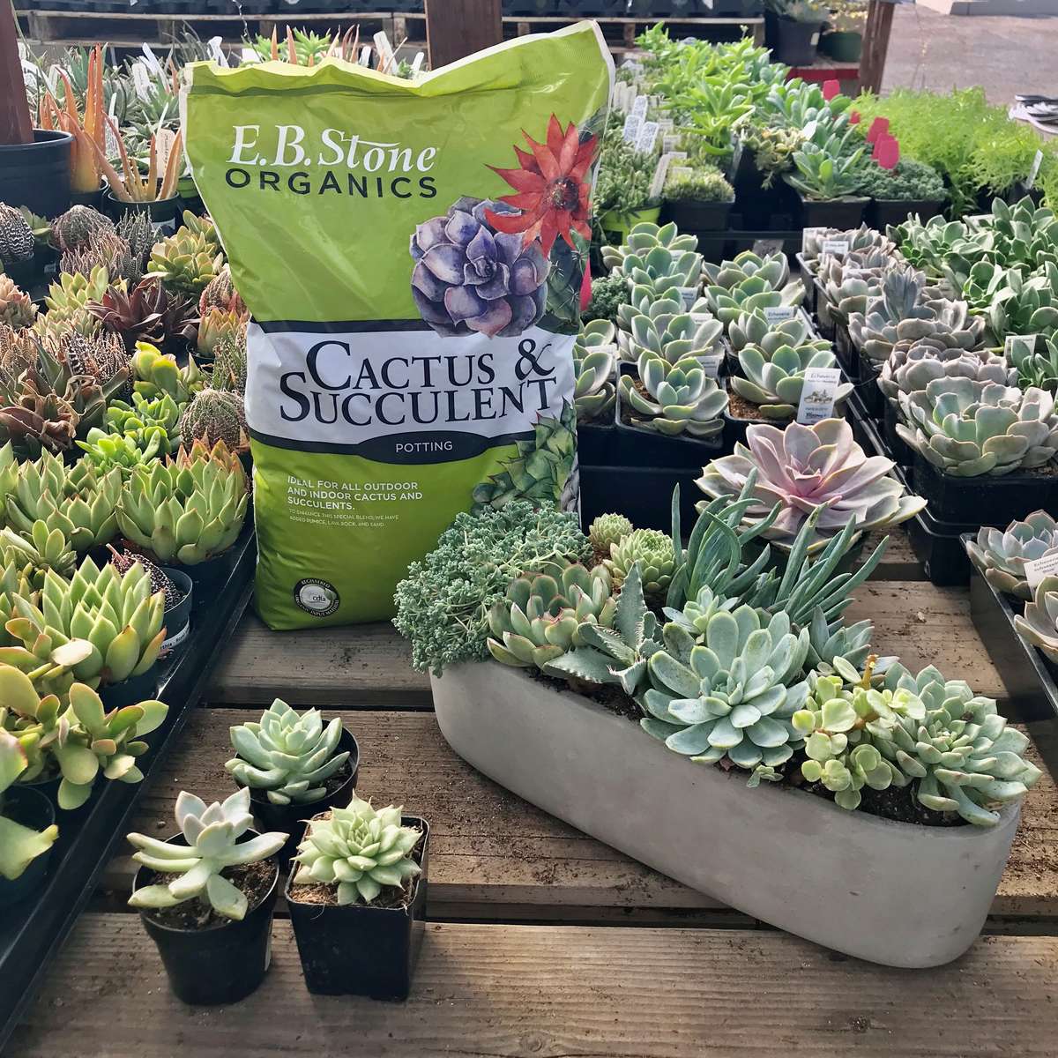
Who's closer to the camera, the gray oval planter bowl or the bag of potting soil at pixel (398, 297)?
Answer:
The gray oval planter bowl is nearer the lens.
What's the spatial distance between the bag of potting soil at pixel (398, 297) and the small potted succulent at pixel (208, 897) in cm?
Answer:
roughly 48.1 cm
Which is closer to where the photo was taken from, pixel (274, 163) or pixel (934, 881)?
Answer:
Pixel (934, 881), I think.
Guess how far the small potted succulent at pixel (208, 897) is from the lens. Use cm.
Answer:
90.8 cm, roughly.
By what amount is pixel (352, 362) deeper than pixel (731, 787) in cm?
Answer:
Pixel (352, 362) sits 21.5 cm further back.
Depth of the black nursery pot at pixel (361, 938) from the viewer in cm?
Answer:
It's about 92.1 cm away.
